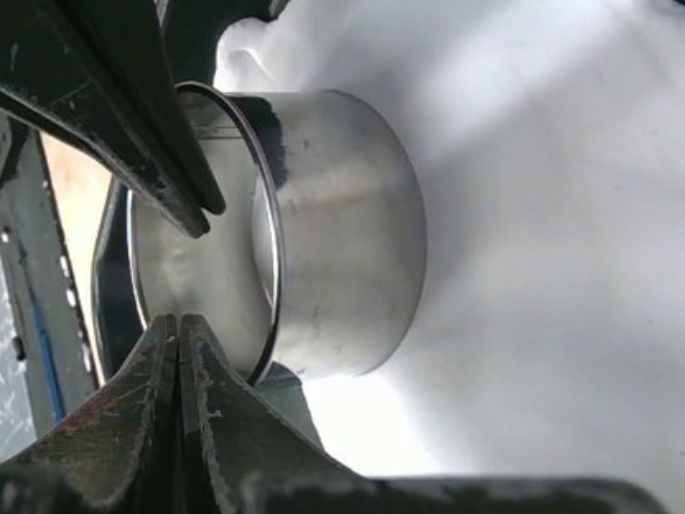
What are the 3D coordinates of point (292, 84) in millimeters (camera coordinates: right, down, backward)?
(-13, -42, -173)

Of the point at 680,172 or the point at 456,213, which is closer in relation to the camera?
the point at 680,172

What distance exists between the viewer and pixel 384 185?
0.462ft

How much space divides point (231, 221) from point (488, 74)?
0.09m

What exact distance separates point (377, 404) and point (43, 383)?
11.35 inches

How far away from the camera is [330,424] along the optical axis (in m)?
0.17

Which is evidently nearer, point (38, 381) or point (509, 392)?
point (509, 392)

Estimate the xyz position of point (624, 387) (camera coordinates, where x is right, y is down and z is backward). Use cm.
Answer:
(4.0, 1.9, -11.3)

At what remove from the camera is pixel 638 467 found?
11.2 centimetres

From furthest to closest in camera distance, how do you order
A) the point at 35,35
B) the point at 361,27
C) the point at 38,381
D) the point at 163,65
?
1. the point at 38,381
2. the point at 361,27
3. the point at 163,65
4. the point at 35,35

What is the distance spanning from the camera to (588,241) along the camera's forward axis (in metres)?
0.12

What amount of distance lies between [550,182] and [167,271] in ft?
0.33

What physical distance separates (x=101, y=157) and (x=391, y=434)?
0.08 metres

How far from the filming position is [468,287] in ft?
0.45

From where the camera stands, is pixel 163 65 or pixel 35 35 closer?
pixel 35 35

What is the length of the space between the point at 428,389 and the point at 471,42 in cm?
6.6

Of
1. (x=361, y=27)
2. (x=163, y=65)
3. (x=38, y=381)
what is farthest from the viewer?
(x=38, y=381)

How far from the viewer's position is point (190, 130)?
135 millimetres

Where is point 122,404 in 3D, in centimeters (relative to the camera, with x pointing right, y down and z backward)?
(-2.9, 2.0, -9.2)

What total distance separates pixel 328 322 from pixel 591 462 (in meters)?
0.05

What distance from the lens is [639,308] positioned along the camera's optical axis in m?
0.11

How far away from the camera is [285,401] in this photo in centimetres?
19.1

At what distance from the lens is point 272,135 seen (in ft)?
0.44
